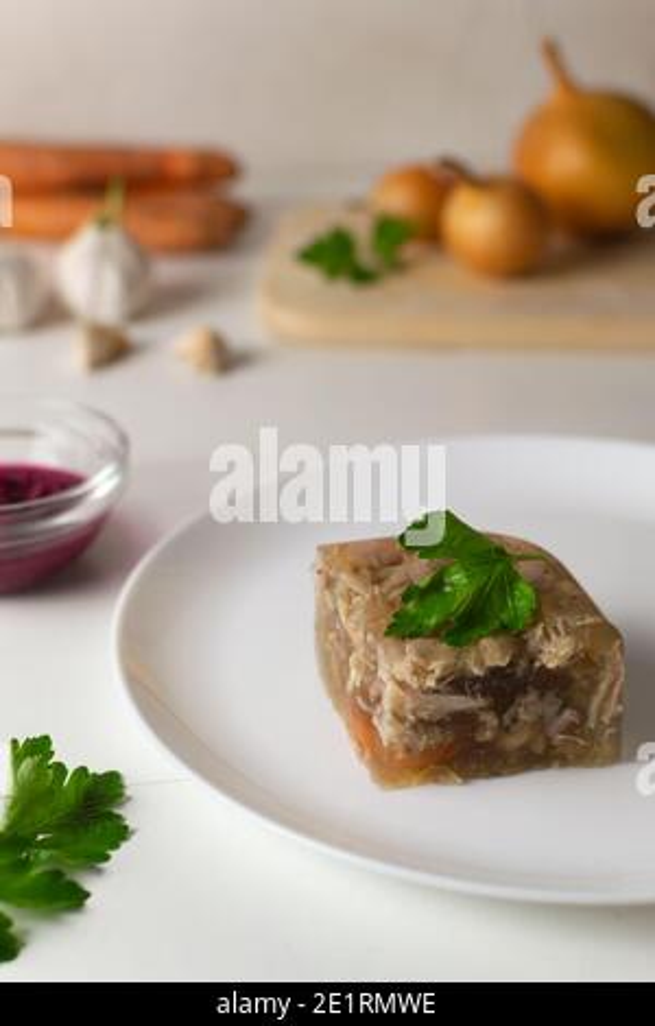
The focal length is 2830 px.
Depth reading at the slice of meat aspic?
794 millimetres.

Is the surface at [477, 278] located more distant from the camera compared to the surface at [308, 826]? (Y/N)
Y.

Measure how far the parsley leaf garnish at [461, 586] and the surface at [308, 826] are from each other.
80 millimetres.

